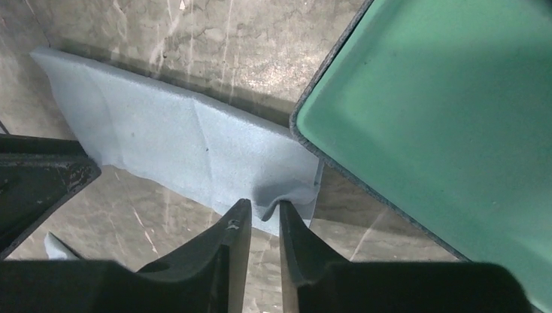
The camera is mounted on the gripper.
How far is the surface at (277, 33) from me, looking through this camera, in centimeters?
10.7 centimeters
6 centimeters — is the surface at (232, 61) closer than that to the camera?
No
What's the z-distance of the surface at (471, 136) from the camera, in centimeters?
9.8 centimeters
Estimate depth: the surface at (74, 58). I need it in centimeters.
14.6 centimeters
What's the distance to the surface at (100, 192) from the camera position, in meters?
0.219 meters
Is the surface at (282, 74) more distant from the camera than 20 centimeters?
No
